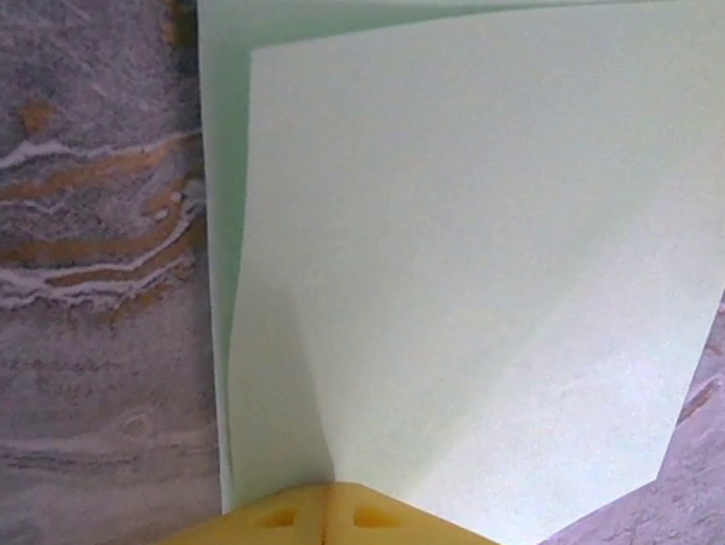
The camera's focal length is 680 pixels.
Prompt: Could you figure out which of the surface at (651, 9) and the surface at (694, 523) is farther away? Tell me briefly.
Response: The surface at (694, 523) is the more distant one.

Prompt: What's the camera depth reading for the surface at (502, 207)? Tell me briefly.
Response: Roughly 8.7 centimeters from the viewpoint.

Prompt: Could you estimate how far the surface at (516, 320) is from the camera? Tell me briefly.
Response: I'd say 9.9 centimeters.

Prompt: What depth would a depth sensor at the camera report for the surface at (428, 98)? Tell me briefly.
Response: Looks like 7.4 centimeters.

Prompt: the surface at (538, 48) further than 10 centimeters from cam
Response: No.

